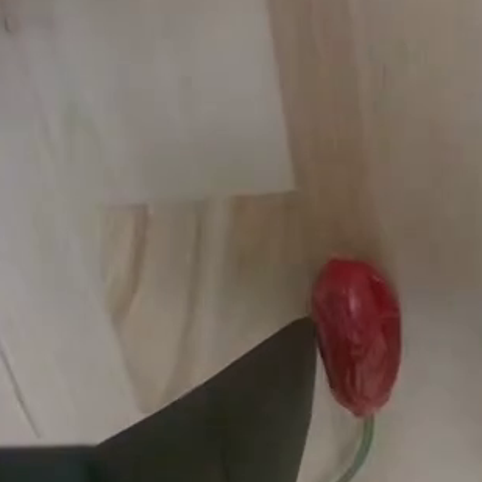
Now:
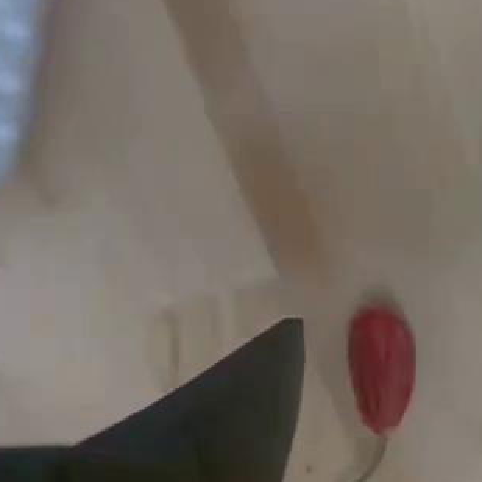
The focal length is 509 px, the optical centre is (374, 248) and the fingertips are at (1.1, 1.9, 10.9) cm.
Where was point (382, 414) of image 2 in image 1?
[361, 392]
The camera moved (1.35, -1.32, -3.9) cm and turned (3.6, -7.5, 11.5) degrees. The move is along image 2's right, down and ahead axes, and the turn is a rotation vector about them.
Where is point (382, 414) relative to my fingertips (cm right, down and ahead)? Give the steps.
Match in image 1: (361, 392)
Lens distortion: small
Corrected for the turn = (361, 392) rotated by (-3.6, 7.5, -11.5) degrees = (461, 421)
Parallax in x = 461 - 382 = 79 px
Pixels from centre = 461 - 374 = 87 px
Depth = (focal length · move right - pixels from centre · move ahead) / parallax = (509 · 1.35 - 87 · (-3.9)) / 79 = (687.15 - (-339.3)) / 79 = 1026.45 / 79 = 13.0 cm
Right of the camera = (x - centre x) · depth / focal length = (382 - 374) · 13.0 / 509 = 0.2 cm
Down from the camera = (y - centre y) · depth / focal length = (414 - 248) · 13.0 / 509 = 4.2 cm
From the fingertips = (right, down, depth) - fingertips = (0.2, 4.2, 13.0) - (1.1, 1.9, 10.9) = (-0.9, 2.3, 2.1) cm
Between the fingers? no
